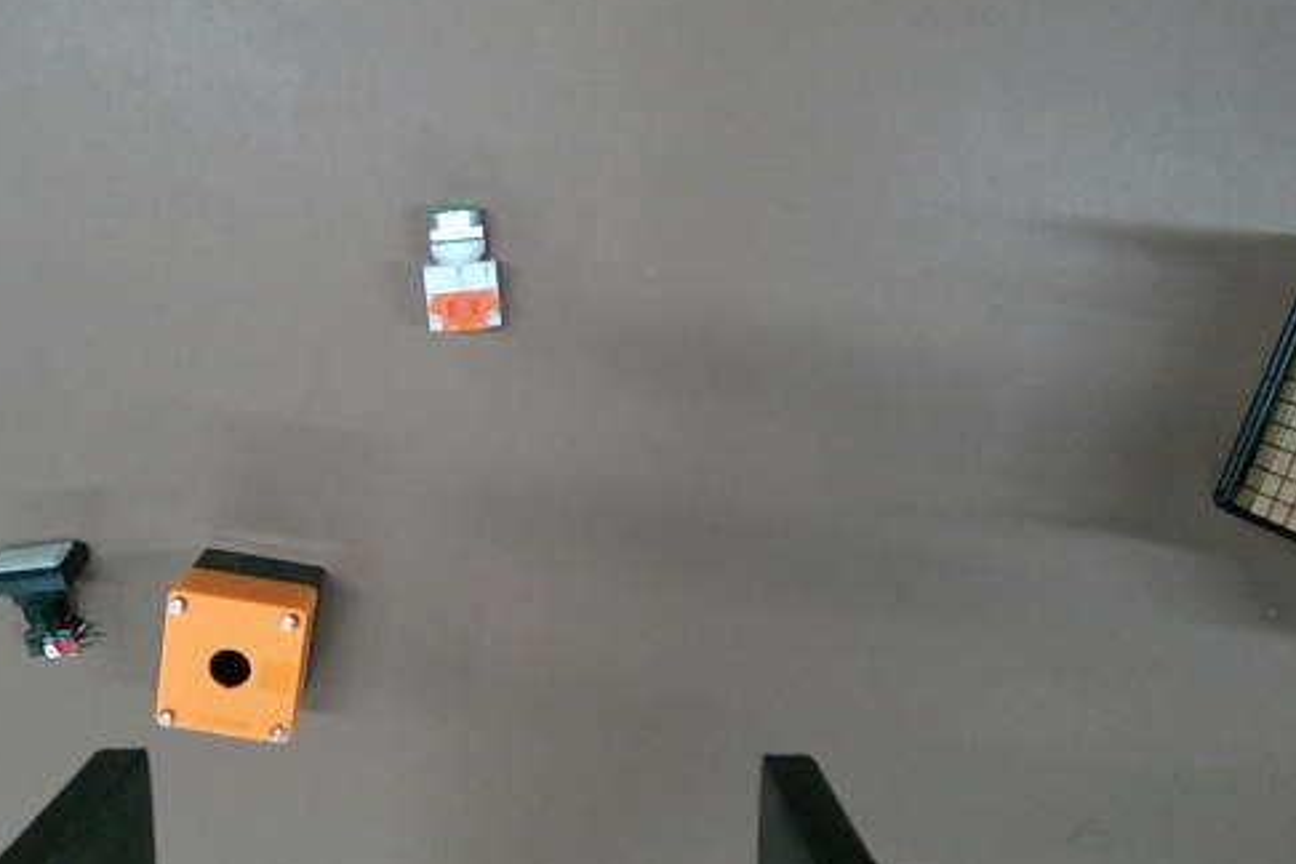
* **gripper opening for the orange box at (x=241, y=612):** 7.4 cm
